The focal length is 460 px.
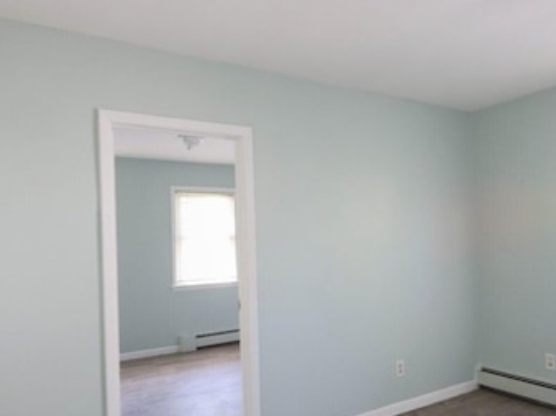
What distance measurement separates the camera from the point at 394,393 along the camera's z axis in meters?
3.53

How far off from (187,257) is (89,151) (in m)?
3.97

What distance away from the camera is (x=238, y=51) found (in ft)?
9.63

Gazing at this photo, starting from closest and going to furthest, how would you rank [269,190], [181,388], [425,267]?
[269,190] < [425,267] < [181,388]

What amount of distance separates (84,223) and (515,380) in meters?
3.52

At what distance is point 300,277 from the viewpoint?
3.26 meters

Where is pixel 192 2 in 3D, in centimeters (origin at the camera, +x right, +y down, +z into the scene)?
(-39, -99, 237)

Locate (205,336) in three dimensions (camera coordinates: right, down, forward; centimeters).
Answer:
(-95, 178, 643)

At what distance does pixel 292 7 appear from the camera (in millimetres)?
2371

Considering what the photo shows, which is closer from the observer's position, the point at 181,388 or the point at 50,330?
the point at 50,330

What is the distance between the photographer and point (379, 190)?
3.62 meters

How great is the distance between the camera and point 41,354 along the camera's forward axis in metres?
2.54

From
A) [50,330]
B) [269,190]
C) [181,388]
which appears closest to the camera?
[50,330]

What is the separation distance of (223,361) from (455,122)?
12.7ft

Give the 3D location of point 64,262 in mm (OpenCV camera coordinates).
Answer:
(-1107, 302, 2629)

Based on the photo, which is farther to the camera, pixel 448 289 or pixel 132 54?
pixel 448 289

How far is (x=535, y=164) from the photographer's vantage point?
11.7 ft

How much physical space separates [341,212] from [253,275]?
848 mm

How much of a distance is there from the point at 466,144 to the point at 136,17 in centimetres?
297

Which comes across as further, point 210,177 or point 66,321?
point 210,177

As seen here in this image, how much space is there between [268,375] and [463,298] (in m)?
1.99

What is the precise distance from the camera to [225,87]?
10.2ft

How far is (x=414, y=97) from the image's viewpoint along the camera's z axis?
377cm
